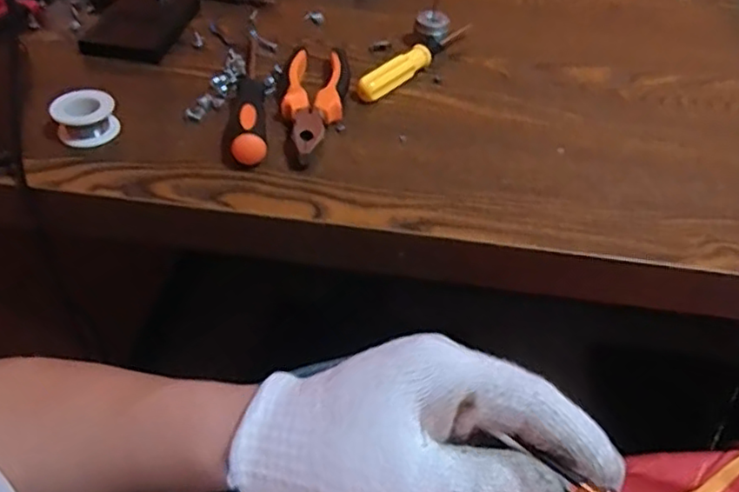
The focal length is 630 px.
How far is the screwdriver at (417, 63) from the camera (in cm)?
55.2
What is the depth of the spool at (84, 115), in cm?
47.1
